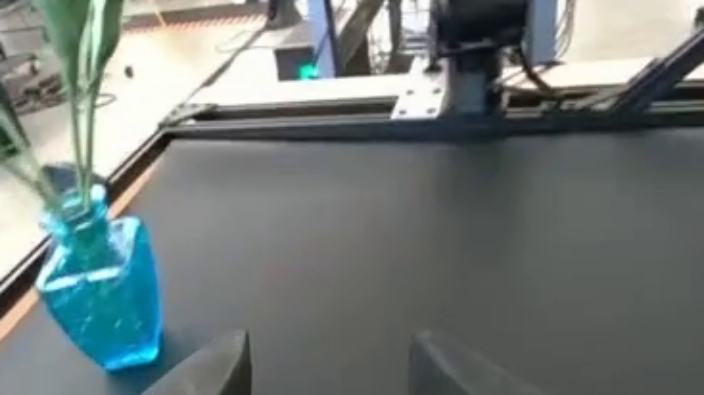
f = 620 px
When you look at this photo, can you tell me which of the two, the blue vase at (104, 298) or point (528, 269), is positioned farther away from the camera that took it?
point (528, 269)
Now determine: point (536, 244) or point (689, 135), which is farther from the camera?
point (689, 135)
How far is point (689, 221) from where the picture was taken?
19.6 inches
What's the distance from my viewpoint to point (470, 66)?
25.7 inches
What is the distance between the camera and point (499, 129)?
25.9 inches
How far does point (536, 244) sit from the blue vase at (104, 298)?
12.7 inches
